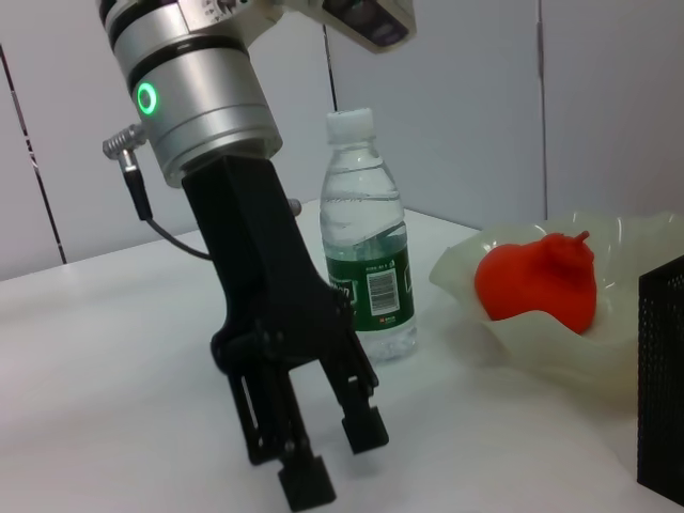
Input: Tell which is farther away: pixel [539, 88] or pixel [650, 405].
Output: pixel [539, 88]
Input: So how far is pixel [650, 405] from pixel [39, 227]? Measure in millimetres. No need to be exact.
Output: 726
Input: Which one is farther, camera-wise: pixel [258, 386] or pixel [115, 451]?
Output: pixel [115, 451]
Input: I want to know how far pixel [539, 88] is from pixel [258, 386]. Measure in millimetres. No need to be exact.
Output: 430
